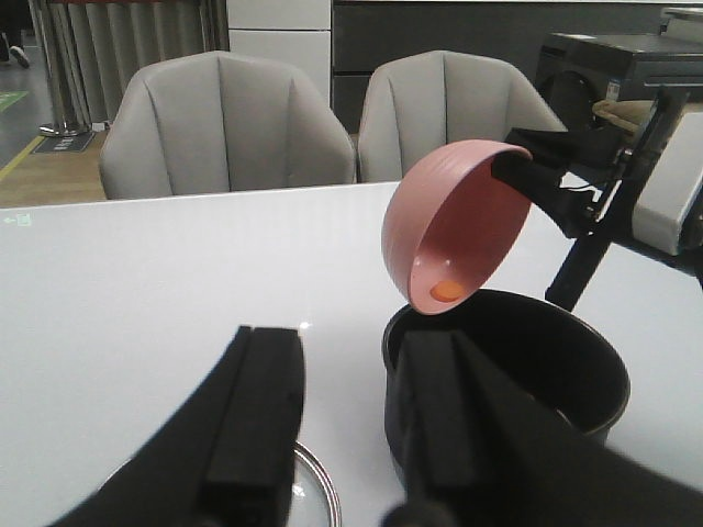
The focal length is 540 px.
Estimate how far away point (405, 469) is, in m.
0.095
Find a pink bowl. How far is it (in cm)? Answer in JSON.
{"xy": [453, 222], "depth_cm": 42.2}
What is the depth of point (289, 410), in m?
0.088
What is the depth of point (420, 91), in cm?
119.4
